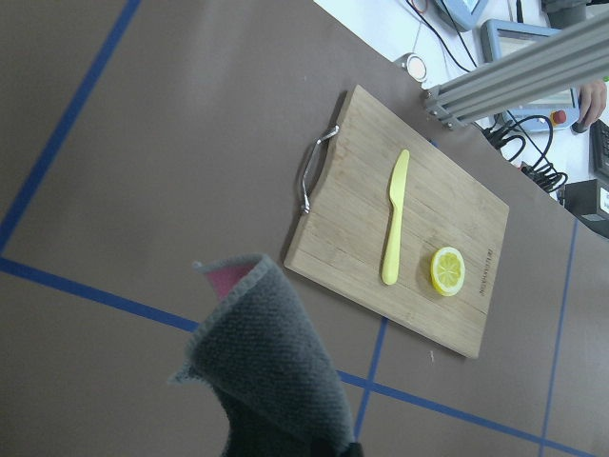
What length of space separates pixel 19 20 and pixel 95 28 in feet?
0.188

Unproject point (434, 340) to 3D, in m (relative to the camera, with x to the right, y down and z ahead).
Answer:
(0.166, 0.140, 0.568)

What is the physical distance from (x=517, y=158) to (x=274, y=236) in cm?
60.8

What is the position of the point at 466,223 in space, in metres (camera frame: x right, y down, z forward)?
(0.226, -0.011, 0.619)

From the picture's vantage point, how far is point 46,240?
0.352 metres

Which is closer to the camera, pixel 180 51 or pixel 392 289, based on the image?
pixel 180 51

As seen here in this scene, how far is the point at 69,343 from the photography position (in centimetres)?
35.4

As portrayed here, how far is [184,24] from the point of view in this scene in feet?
1.416

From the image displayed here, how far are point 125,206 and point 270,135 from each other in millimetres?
169

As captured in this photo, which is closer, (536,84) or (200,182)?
(200,182)

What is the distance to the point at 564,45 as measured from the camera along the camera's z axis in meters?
0.458

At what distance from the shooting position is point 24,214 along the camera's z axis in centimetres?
34.5

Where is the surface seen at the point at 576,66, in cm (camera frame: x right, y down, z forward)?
(29.2, -17.8, 47.4)

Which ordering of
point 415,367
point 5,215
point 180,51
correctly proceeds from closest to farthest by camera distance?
1. point 5,215
2. point 180,51
3. point 415,367

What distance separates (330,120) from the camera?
0.520m

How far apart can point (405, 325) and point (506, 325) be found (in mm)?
228

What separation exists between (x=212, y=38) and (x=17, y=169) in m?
0.222

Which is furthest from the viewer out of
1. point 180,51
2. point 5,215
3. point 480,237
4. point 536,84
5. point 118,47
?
point 480,237

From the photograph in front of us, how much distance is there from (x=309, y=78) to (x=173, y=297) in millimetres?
287

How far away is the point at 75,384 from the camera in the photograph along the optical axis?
0.354 meters

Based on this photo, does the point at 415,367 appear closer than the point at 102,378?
No

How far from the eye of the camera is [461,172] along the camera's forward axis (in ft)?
2.045

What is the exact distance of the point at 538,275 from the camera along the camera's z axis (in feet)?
2.403
